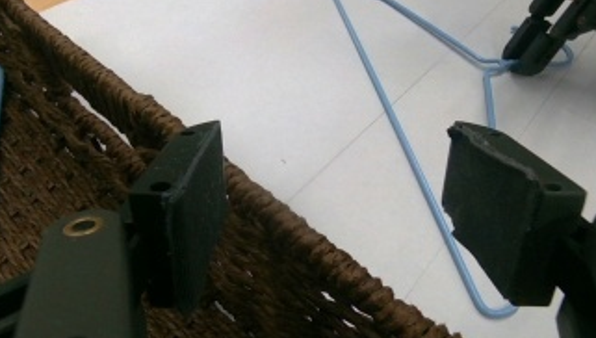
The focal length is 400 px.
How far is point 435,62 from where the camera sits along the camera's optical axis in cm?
35.4

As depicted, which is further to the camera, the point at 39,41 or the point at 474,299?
the point at 474,299

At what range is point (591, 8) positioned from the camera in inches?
11.10

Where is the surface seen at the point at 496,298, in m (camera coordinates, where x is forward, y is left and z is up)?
(0.223, -0.114, -0.074)

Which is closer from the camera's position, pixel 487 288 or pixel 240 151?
pixel 487 288

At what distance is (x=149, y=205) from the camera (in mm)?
77

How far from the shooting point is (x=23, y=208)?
0.242 m

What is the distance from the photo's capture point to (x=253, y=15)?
15.10 inches

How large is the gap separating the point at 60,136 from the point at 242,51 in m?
0.156

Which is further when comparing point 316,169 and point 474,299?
point 316,169

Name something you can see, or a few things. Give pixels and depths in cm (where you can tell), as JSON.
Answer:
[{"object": "basket", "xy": [288, 234], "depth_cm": 11.4}, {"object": "hanger", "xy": [405, 155]}]

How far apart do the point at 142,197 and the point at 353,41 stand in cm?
32.3

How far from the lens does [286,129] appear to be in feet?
0.975

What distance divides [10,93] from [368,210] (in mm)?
271

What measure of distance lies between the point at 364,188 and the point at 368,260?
0.172ft

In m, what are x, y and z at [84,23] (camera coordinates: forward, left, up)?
(0.363, 0.187, 0.128)

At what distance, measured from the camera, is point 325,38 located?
0.368m

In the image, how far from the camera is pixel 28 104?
0.944 feet
